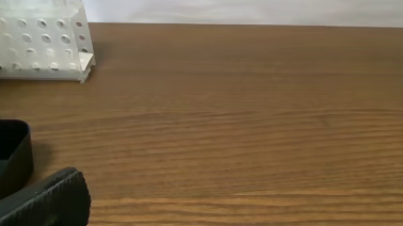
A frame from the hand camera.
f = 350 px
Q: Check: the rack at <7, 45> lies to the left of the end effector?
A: Yep.
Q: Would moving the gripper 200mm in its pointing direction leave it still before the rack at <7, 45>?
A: Yep.
